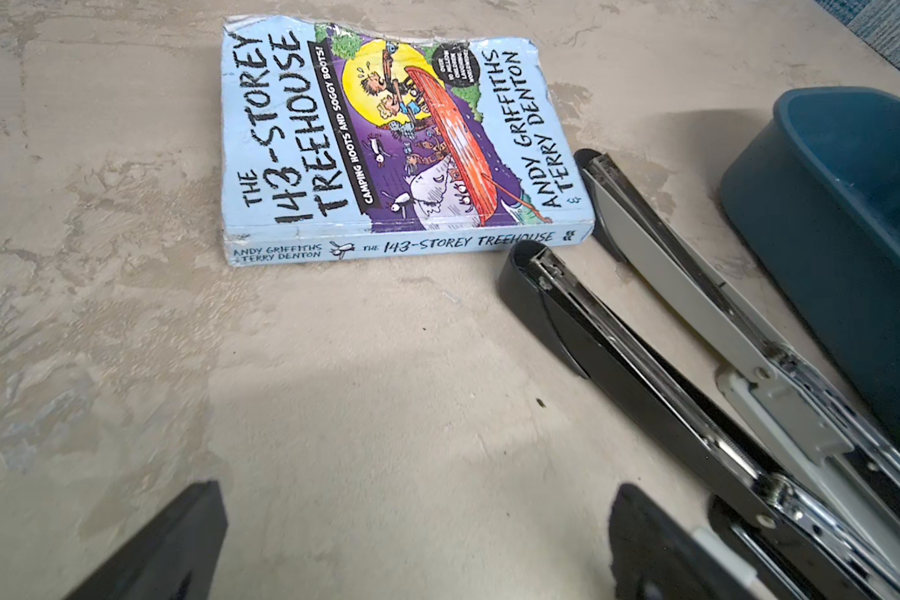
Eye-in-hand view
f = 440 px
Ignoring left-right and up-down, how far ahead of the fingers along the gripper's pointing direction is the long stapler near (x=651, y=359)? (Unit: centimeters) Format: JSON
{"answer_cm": 9.4}

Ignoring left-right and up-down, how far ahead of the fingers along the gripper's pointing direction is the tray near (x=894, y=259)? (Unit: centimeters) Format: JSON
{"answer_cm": 12.4}

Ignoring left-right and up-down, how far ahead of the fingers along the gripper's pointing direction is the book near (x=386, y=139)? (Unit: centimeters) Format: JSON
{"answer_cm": 18.0}

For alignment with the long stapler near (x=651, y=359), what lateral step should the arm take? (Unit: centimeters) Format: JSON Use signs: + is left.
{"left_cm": -11.0}

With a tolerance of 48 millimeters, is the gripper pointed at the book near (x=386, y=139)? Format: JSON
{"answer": true}

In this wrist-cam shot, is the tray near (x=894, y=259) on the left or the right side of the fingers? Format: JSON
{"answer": "right"}

